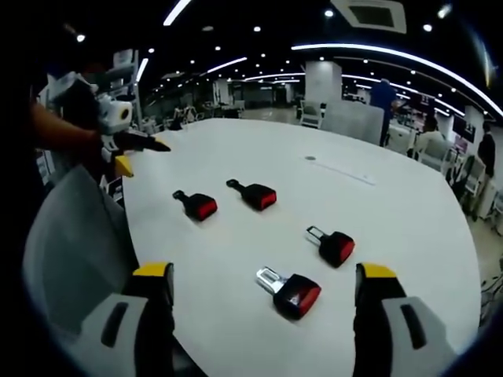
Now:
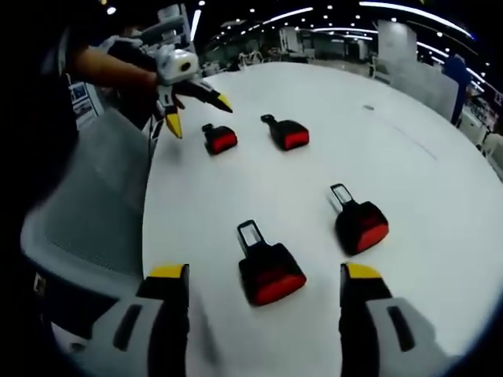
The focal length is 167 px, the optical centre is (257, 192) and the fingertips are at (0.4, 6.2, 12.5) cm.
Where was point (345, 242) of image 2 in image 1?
[330, 261]
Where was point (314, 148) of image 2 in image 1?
[281, 203]
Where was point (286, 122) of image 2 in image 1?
[253, 185]
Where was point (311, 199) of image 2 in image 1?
[295, 242]
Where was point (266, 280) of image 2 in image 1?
[300, 297]
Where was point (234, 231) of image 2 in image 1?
[252, 277]
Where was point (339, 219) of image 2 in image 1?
[320, 248]
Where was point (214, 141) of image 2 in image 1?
[198, 210]
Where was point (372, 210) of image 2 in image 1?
[340, 235]
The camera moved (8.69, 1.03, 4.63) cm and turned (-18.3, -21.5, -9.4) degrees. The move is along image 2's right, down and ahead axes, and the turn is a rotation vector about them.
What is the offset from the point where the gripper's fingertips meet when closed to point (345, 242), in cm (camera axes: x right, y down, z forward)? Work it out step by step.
In image 1: (330, 261)
Lens distortion: large, but it has little effect on this depth
With the camera's turn undone = (330, 261) rotated by (18.3, 21.5, 9.4) degrees = (399, 231)
Disparity in x = 399 - 345 = 54 px
Pixels from centre = 399 - 257 = 142 px
Depth = (focal length × move right - pixels from centre × move ahead) / disparity = (167 × 8.69 - 142 × 4.63) / 54 = (1451.23 - 657.46) / 54 = 793.77 / 54 = 14.7 cm
Right of the camera ≈ 8.9 cm
Down from the camera ≈ 5.0 cm
Offset = (right, down, depth) - fingertips = (8.9, 5.0, 14.7) - (0.4, 6.2, 12.5) = (8.5, -1.2, 2.2) cm
Between the fingers? no
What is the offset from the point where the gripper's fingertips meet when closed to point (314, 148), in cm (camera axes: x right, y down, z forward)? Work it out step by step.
In image 1: (281, 203)
Lens distortion: too large to triangulate
Estimated depth ≈ 26.2 cm
Right of the camera ≈ 9.6 cm
Down from the camera ≈ -7.6 cm
Offset = (right, down, depth) - fingertips = (9.6, -7.6, 26.2) - (0.4, 6.2, 12.5) = (9.2, -13.8, 13.7) cm
Between the fingers? no
